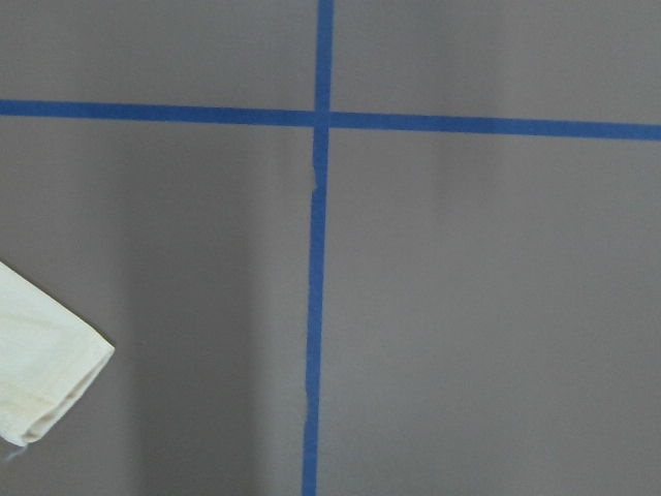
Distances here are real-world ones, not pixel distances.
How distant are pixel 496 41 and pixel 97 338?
0.32m

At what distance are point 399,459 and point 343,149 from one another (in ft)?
0.71

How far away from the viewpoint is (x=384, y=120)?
0.30 metres

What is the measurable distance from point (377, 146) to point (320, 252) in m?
0.08

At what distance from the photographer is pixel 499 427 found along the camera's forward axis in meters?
0.33

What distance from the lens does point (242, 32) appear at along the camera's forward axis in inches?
11.75

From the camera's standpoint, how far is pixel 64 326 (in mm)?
319

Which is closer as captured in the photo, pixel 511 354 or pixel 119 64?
pixel 119 64

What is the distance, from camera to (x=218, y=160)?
30.8 centimetres

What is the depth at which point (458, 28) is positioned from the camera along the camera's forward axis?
0.980ft

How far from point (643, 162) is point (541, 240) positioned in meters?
0.08

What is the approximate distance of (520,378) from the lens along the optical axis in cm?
32.6

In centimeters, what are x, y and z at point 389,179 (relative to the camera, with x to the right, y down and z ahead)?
(3.8, -4.4, 31.0)

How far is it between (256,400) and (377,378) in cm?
8.4

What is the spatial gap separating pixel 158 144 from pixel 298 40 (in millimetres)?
111

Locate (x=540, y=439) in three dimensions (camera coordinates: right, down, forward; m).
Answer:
(0.145, 0.134, 0.331)

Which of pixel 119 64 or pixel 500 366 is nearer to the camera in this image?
pixel 119 64

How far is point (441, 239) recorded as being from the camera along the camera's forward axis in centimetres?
31.5

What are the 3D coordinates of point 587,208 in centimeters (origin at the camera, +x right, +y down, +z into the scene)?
(16.7, -2.5, 31.3)

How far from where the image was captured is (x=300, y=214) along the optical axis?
0.31 metres
